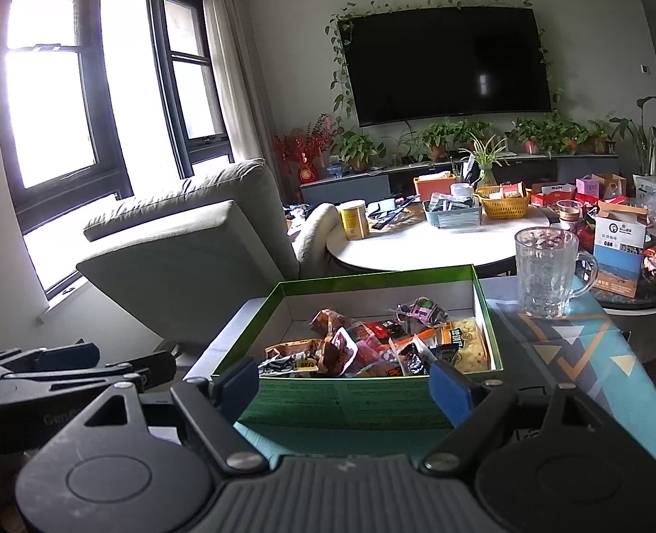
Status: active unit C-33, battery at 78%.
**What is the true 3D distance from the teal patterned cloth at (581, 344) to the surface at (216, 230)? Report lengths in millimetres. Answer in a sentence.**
The distance is about 641 mm.

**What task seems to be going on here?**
Picking up or sorting packaged snacks

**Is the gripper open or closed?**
The gripper is open.

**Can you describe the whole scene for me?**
A black gripper is in front of a table in a bright living room, facing an open green box with packaged snacks in it. A glass mug stands on the table beside the box, and a grey reclining chair is by the windows on the left. Behind them are a cluttered round white table, a row of potted plants and a large TV on the wall.

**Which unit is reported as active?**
Unit C-33

